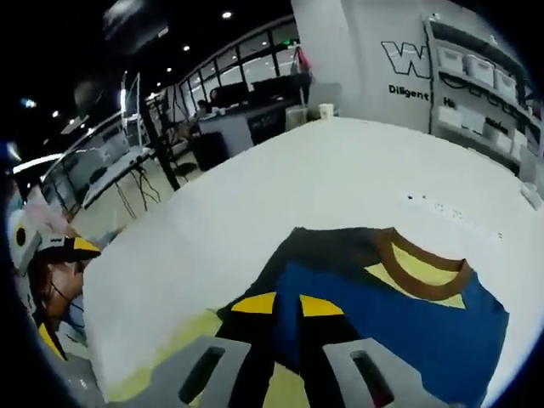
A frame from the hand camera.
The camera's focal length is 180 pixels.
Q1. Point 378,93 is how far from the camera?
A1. About 1.69 meters.

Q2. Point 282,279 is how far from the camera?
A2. About 0.18 meters.

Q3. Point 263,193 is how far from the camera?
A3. About 0.34 meters.

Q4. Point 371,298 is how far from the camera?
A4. About 0.15 meters.

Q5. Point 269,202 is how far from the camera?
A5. About 0.31 meters.

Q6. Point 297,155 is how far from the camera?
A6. About 0.46 meters.

